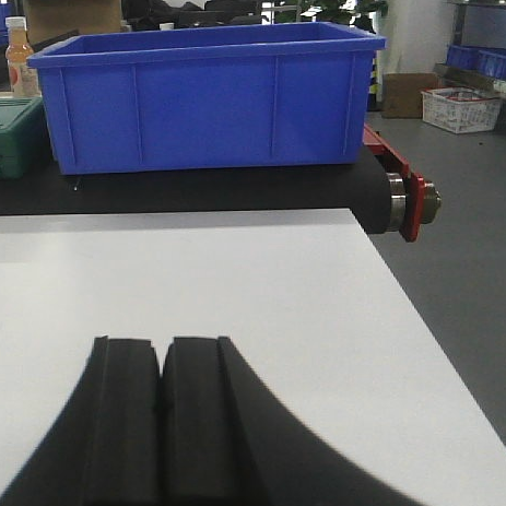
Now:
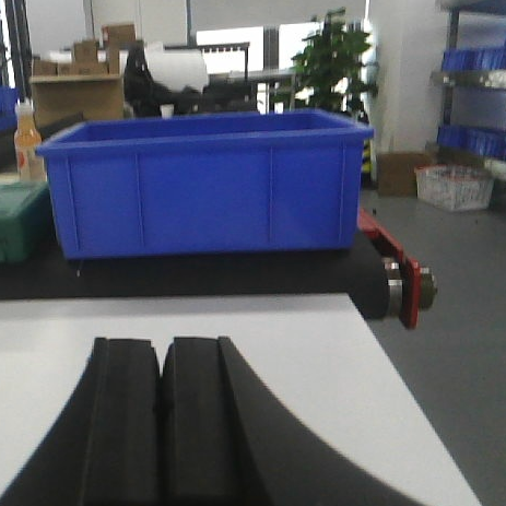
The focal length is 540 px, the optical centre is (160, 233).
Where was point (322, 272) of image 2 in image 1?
[325, 187]
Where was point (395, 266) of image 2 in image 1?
[399, 180]
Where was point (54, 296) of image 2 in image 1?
[52, 212]
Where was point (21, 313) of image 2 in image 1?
[19, 228]
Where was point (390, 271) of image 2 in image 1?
[394, 185]
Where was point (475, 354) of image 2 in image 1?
[471, 276]
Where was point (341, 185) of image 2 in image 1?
[348, 95]
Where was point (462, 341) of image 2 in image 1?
[459, 263]
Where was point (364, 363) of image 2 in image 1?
[364, 273]
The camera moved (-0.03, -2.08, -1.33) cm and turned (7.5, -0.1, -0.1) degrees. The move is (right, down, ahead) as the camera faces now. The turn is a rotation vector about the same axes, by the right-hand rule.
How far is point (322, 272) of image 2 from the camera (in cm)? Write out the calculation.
Match in image 1: (325, 187)
Lens distortion: small
Corrected for the turn = (325, 187) rotated by (-7.5, 0.1, 0.1) degrees = (326, 258)
Disparity in y = 258 - 272 = -14 px
Pixels from centre = 258 - 233 = 25 px
Depth = (focal length * move down - pixels from centre * move ahead) / disparity = (540 * (-2.08) - 25 * (-1.33)) / (-14) = (-1123.2 - (-33.25)) / (-14) = -1089.95 / (-14) = 77.9 cm
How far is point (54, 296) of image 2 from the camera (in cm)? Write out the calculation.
Match in image 1: (52, 212)
Lens distortion: small
Corrected for the turn = (52, 212) rotated by (-7.5, 0.1, 0.1) degrees = (53, 283)
Disparity in y = 283 - 296 = -13 px
Pixels from centre = 283 - 233 = 50 px
Depth = (focal length * move down - pixels from centre * move ahead) / disparity = (540 * (-2.08) - 50 * (-1.33)) / (-13) = (-1123.2 - (-66.5)) / (-13) = -1056.7 / (-13) = 81.3 cm
